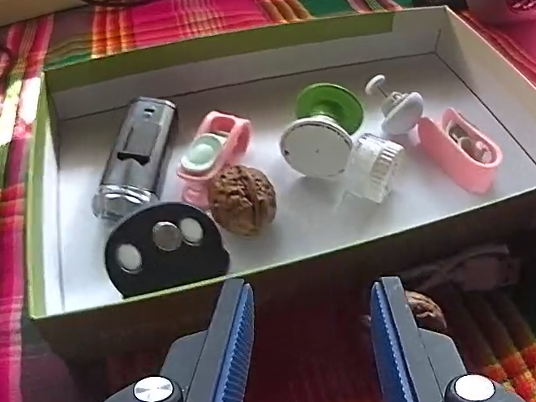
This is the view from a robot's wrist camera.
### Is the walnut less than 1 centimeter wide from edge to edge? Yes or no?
No.

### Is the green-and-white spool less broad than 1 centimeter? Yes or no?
No.

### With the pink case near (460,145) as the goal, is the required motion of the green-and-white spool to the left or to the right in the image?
right

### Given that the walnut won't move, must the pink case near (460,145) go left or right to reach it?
left

